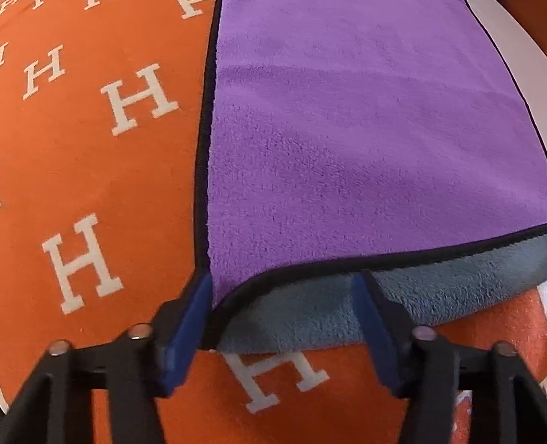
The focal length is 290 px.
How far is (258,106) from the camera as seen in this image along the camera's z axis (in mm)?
158

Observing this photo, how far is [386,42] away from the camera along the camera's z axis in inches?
7.11

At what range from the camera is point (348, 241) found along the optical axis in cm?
14.3

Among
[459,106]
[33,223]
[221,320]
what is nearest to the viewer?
[221,320]

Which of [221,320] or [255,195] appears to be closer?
[221,320]

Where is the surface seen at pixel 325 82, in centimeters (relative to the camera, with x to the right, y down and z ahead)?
(3.2, -8.7, 16.6)

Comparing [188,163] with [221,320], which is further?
[188,163]

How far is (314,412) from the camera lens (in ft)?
0.42

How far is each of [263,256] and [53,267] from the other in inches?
4.87

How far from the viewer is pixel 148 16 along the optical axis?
0.18m

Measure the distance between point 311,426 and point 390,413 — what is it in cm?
4.5

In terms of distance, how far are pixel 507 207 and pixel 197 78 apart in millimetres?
227

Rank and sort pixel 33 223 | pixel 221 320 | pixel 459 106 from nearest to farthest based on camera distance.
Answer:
pixel 221 320
pixel 33 223
pixel 459 106

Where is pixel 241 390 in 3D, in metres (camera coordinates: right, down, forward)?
(-0.016, 0.085, 0.129)

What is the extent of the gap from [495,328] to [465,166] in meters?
0.11

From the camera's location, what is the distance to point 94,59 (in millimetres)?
167

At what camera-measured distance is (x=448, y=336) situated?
0.458 ft

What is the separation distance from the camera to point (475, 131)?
168 millimetres

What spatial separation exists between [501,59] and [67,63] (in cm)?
41.3

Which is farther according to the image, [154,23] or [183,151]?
[154,23]

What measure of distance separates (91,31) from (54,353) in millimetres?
249

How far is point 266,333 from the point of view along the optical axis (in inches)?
4.71

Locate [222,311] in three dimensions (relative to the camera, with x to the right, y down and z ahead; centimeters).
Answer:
(-2.1, 3.7, 11.4)
